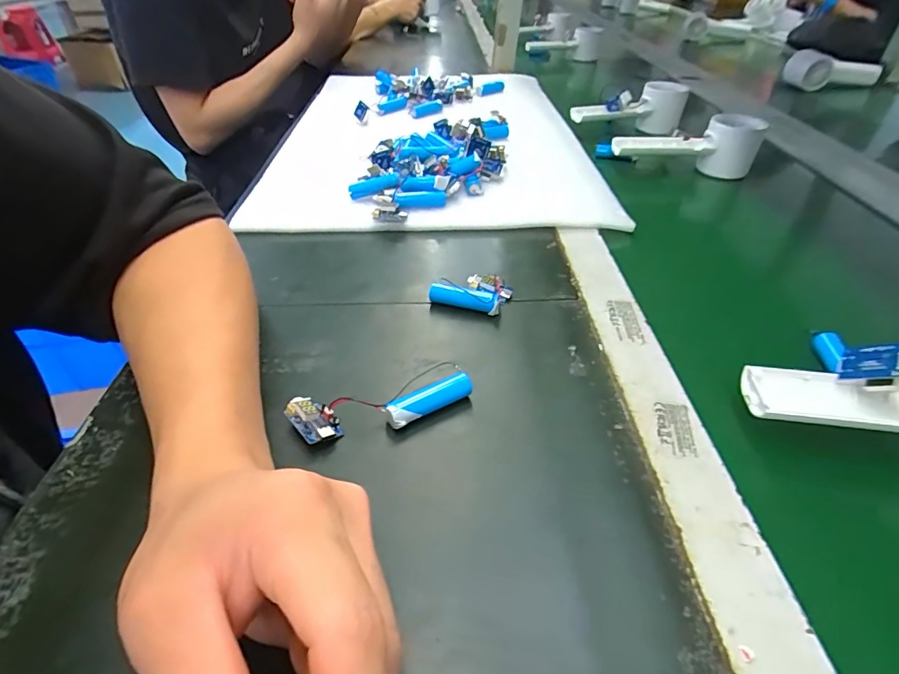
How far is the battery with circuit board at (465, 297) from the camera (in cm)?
34.7
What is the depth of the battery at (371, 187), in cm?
45.6
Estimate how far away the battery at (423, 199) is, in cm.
43.9
